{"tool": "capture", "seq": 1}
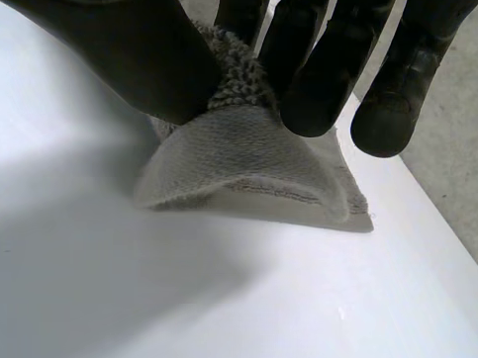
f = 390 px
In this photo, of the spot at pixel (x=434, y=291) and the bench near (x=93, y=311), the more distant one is the spot at pixel (x=434, y=291).
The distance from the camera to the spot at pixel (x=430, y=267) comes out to 395 mm.
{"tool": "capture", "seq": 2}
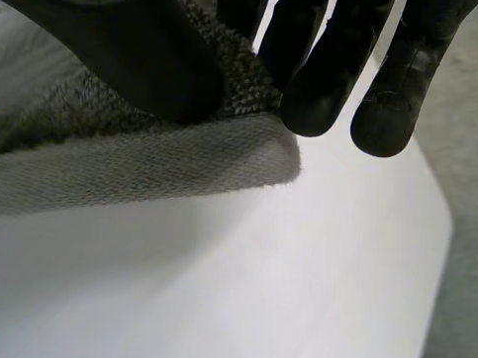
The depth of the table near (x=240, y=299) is 253 mm.
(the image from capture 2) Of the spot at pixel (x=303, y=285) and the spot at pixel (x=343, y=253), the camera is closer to the spot at pixel (x=303, y=285).
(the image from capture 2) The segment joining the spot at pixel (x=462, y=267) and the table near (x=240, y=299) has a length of 583 mm.
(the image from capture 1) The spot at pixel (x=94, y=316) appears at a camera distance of 149 mm.
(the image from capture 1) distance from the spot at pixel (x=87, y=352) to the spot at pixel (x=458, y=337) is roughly 340 mm
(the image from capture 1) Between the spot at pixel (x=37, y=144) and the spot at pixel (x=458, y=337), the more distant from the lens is the spot at pixel (x=458, y=337).
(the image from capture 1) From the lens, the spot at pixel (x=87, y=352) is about 141 mm away.
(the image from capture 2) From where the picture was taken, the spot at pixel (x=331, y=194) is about 365 mm away.
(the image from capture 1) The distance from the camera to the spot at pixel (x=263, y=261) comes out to 225 mm.
